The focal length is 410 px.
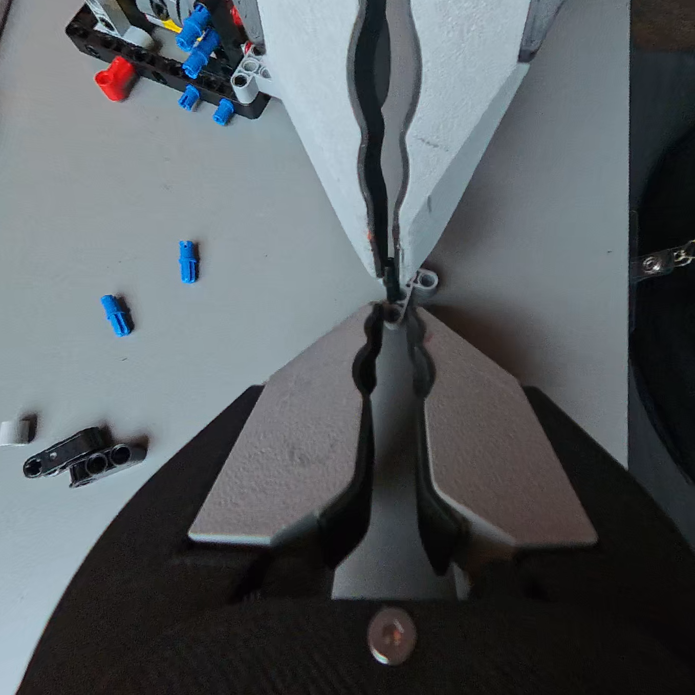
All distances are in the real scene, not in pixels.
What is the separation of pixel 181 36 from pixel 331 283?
0.094 m

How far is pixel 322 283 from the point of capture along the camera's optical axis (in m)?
0.160

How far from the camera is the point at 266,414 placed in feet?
0.296

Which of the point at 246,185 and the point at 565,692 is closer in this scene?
the point at 565,692

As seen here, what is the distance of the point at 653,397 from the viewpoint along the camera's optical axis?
0.711 feet

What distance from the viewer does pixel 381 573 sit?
0.134 meters

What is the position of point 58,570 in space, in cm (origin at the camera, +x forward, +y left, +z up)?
(14.8, 9.3, -7.3)

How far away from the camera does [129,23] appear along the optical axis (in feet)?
0.611

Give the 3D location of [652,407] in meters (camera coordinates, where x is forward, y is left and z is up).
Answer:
(0.221, -0.180, -0.035)

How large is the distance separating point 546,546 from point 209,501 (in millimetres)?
55

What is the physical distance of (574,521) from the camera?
0.205 feet

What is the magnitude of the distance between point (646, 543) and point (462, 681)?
0.037 meters

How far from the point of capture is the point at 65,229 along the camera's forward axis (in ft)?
0.587

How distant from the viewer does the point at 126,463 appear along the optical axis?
0.148 metres

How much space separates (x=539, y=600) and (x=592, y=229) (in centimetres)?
14.4

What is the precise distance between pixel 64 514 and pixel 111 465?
0.081 feet

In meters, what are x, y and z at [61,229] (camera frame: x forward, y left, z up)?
(0.179, 0.111, 0.047)

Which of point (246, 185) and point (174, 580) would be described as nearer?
point (174, 580)

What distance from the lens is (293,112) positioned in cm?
10.7

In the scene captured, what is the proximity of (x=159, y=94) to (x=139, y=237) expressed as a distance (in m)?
0.068
